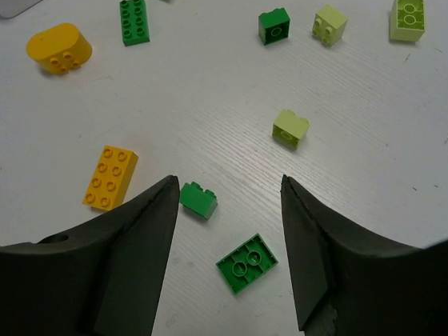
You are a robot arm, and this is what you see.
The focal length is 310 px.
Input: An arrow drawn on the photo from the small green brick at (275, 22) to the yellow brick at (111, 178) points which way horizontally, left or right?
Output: Left
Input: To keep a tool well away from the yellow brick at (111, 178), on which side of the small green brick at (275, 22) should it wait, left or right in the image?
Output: Right
